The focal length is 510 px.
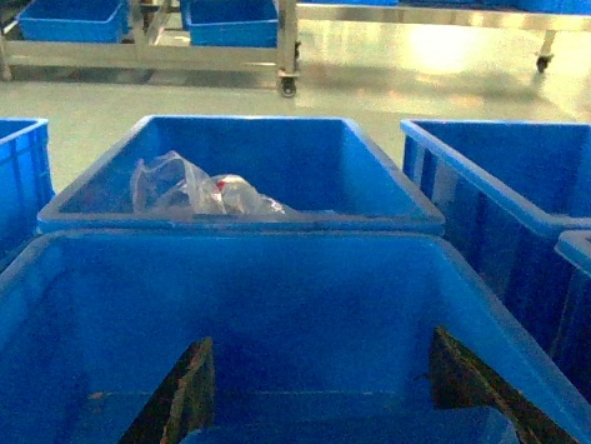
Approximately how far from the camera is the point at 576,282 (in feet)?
1.30

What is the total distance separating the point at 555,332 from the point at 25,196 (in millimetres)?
705

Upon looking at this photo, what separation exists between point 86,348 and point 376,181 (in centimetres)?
37.6

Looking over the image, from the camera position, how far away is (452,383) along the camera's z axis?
0.08 metres

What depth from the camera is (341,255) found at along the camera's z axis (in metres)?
0.41

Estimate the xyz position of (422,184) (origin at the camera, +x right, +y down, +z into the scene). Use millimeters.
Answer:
(191, -56, 774)

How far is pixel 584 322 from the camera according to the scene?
1.279ft

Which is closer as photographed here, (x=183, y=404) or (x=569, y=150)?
(x=183, y=404)

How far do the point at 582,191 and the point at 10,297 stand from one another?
0.90 meters

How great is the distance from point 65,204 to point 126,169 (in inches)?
8.70

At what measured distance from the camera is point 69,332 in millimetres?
398

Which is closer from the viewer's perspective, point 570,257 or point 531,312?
point 570,257

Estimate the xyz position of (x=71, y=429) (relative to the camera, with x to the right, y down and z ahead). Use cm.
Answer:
(-18.2, 16.9, 39.6)

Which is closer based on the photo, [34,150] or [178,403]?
[178,403]

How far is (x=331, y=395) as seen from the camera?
0.44 meters

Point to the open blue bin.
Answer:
[239, 240]

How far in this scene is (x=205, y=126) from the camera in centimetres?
83.4

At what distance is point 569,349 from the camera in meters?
0.41
